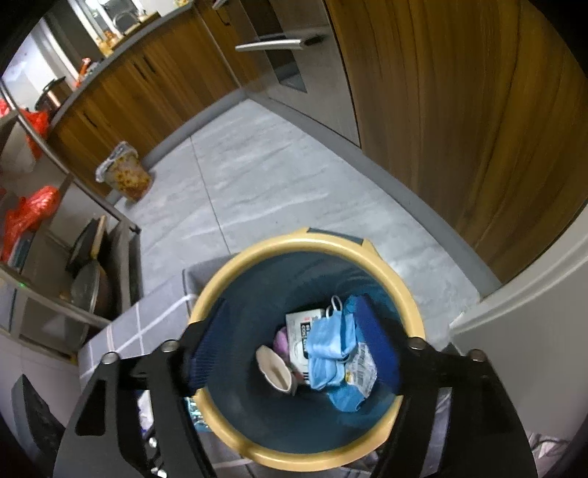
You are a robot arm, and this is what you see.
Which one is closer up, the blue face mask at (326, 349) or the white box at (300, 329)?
The blue face mask is closest.
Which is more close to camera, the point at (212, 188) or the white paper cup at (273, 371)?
I'd say the white paper cup at (273, 371).
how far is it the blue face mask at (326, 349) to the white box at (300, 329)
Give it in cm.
Approximately 9.6 centimeters.
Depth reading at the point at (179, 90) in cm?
96.6 centimeters, roughly.
